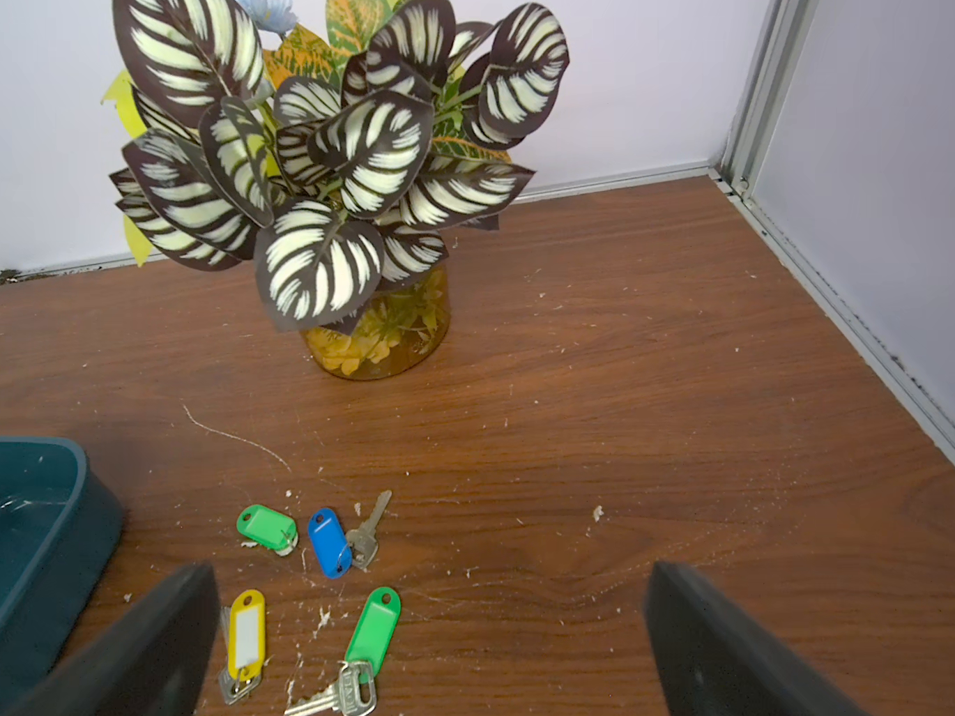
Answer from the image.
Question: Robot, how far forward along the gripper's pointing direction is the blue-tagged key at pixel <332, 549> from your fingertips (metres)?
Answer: 0.164 m.

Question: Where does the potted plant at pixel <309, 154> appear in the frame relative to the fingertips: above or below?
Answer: Above.

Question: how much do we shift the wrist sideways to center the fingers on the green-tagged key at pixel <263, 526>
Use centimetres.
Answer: Left 11.4 cm.

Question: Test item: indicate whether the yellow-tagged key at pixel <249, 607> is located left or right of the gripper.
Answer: Left.

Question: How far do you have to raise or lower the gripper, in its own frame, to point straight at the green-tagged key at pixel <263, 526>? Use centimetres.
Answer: Down 18.9 cm.

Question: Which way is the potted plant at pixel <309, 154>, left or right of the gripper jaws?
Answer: Left.

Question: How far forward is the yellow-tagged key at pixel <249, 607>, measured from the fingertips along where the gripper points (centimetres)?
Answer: 13.7 cm.

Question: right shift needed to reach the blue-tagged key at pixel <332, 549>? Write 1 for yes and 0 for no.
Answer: 0

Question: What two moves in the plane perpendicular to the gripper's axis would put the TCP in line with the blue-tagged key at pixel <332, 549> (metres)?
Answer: Left 0.059 m and down 0.187 m.

